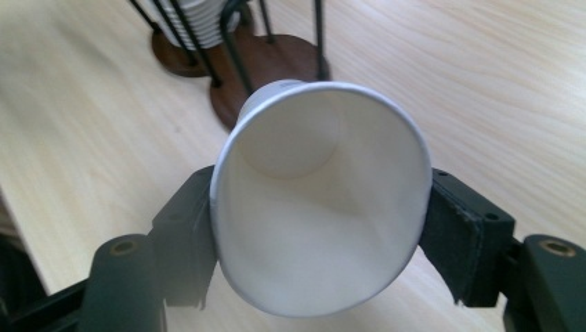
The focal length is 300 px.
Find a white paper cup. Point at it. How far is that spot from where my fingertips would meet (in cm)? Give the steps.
Where the fingertips would meet: pixel (316, 183), depth ≈ 11.2 cm
White paper cup: pixel (319, 190), depth ≈ 14.5 cm
Ahead = object depth - fingertip depth = 14.5 - 11.2 = 3.3 cm
Right of the fingertips ≈ 0.4 cm
Down from the fingertips ≈ 0.5 cm
Total distance = sqrt(ahead^2 + right^2 + down^2) = sqrt(3.3^2 + 0.4^2 + 0.5^2) = 3.4 cm
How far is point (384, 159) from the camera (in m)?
0.102
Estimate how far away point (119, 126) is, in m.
0.275
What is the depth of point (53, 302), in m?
0.058
